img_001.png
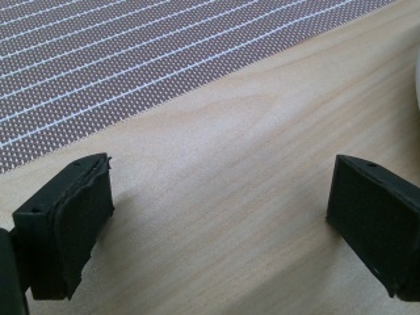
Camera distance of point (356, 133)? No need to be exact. It's 122 millimetres away.
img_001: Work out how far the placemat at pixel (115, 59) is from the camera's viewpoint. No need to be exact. Approximately 137 millimetres.
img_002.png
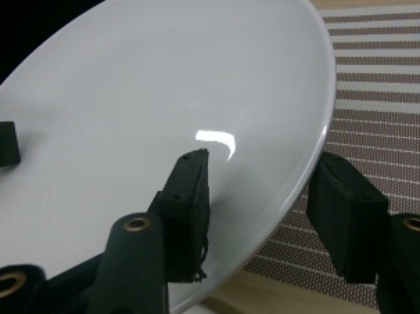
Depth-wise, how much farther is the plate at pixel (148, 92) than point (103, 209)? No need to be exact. Estimated 36 millimetres.
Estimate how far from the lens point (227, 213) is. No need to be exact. 91 millimetres from the camera.
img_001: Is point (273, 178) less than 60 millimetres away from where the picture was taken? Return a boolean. false
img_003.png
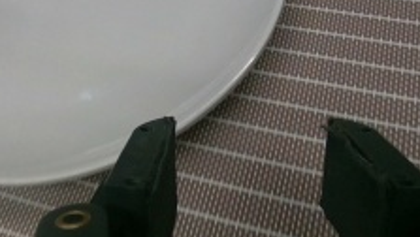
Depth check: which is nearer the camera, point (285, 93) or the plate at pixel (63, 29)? It looks like point (285, 93) is nearer.
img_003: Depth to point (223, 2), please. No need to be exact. Looks like 188 millimetres.
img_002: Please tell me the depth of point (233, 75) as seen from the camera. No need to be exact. Around 131 millimetres.
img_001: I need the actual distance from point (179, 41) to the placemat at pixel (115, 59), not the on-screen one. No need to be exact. It's about 33 millimetres.
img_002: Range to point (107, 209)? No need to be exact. I'd estimate 130 millimetres.
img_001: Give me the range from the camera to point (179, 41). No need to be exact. 144 millimetres or so.
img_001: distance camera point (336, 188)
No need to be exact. Roughly 88 millimetres.
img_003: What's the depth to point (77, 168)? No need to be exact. About 144 millimetres.
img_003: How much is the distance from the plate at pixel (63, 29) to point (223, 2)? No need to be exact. approx 78 millimetres
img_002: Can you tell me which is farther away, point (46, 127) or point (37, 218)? Point (46, 127) is the more distant one.
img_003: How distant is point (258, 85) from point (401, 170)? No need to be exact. Approximately 102 millimetres.
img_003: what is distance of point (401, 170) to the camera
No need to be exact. The camera is 71 millimetres from point (401, 170).
